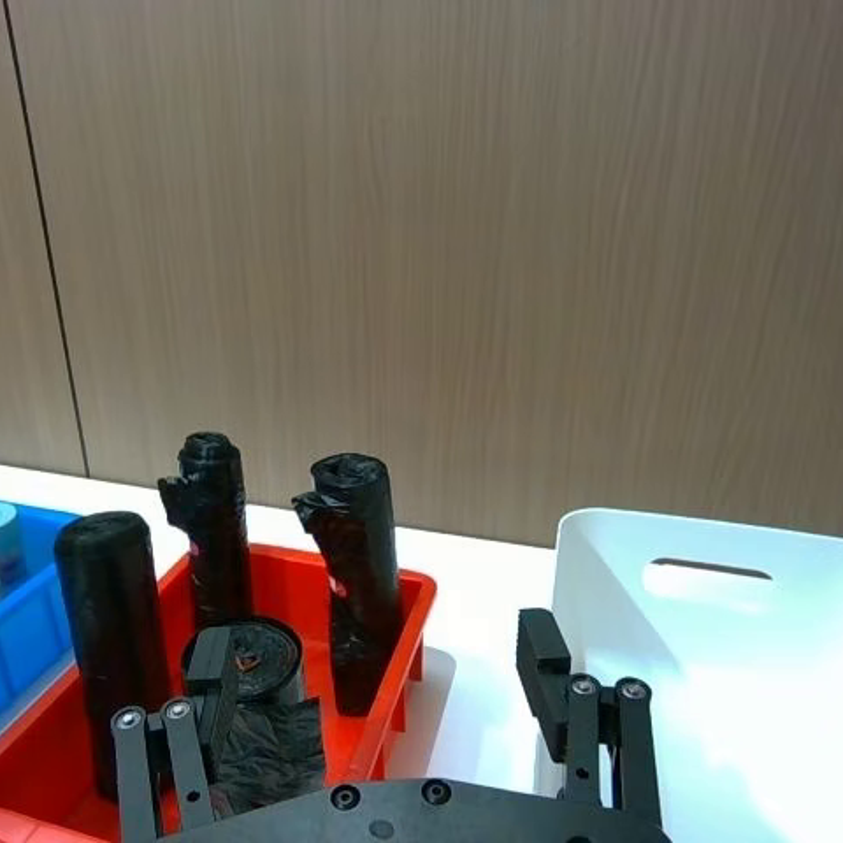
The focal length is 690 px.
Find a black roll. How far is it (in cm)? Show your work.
Location: (104, 552)
Opposite edges: (76, 660), (163, 648)
Apparent size = √((163 - 76)² + (660 - 648)²) = 88 px
Real size ≈ 4.2 cm
Depth = focal length × real size / apparent size = 690 × 4.2 / 88 = 32.9 cm
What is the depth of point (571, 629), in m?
0.448
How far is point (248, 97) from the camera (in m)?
0.564
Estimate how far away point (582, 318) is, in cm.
54.9
